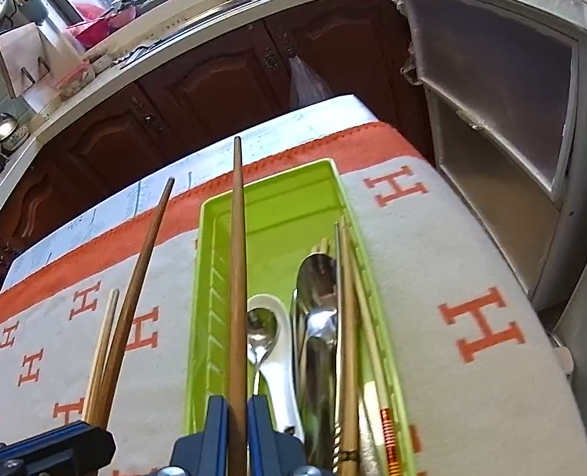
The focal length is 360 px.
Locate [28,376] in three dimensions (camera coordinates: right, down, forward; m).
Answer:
(-0.302, 0.147, 0.304)

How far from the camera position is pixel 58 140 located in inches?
34.04

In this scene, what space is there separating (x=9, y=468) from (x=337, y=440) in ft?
0.507

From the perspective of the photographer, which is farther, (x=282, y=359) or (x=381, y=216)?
(x=381, y=216)

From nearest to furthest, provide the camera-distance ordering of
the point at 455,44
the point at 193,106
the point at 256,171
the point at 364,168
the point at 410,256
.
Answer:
the point at 410,256, the point at 364,168, the point at 256,171, the point at 455,44, the point at 193,106

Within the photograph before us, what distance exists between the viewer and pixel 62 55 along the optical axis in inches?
41.06

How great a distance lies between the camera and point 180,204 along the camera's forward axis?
40.4 cm

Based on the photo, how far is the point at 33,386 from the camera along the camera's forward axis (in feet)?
0.954

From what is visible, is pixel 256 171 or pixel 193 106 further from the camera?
pixel 193 106

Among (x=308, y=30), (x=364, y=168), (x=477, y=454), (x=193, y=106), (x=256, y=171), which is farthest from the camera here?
(x=193, y=106)

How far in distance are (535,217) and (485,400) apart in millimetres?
622

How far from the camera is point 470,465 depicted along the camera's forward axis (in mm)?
149

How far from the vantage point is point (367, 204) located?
307mm

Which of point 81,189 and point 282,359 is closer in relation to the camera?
point 282,359

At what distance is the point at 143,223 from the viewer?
1.345 ft

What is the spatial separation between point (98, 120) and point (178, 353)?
870mm

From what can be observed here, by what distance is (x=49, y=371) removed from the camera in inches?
11.69

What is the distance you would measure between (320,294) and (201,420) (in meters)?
0.108

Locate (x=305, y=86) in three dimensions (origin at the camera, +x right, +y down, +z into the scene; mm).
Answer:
(44, -413, 911)

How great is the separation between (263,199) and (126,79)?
765mm

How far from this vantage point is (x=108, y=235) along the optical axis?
0.427m

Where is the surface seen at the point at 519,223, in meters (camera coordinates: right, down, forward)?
(0.519, -0.060, 0.707)

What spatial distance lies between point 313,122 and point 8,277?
1.924ft
